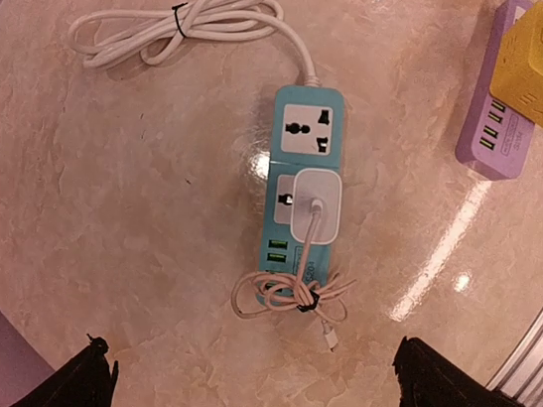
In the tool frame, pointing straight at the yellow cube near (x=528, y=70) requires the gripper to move up.
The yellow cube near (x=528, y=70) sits 21.6 cm from the gripper's fingertips.
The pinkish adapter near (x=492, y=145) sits 22.7 cm from the gripper's fingertips.
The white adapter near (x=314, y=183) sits 12.0 cm from the gripper's fingertips.
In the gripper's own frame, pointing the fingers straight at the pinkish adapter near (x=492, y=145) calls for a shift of 17.7 cm right and 2.5 cm up.
